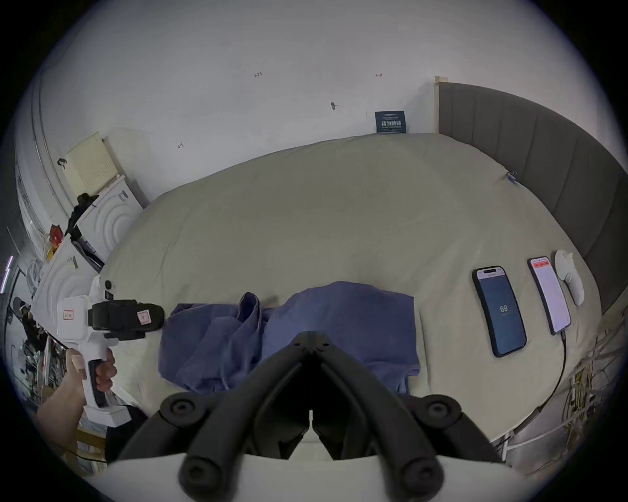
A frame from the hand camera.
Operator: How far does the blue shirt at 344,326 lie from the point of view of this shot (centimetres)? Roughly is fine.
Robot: ~20 centimetres
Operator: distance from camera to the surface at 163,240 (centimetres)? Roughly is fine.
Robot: ~54 centimetres
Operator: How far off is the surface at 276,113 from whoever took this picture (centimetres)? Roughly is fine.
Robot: ~81 centimetres
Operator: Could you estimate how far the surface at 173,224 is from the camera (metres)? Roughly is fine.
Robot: ~0.61 metres
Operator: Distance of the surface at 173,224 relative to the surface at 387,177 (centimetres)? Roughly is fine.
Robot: ~79 centimetres
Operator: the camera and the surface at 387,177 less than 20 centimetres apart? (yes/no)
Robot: no
